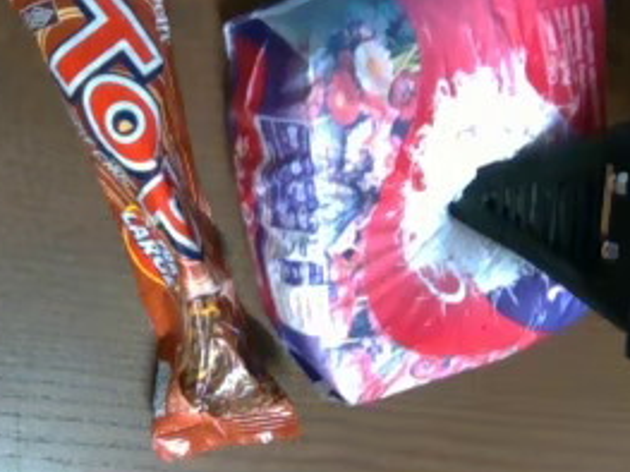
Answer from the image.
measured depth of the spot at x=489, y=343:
0.275m
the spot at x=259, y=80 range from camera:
0.236m
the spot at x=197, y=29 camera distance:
0.269m
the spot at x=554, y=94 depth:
0.254m
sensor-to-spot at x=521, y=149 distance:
0.254m
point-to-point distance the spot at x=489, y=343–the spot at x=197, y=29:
0.148m
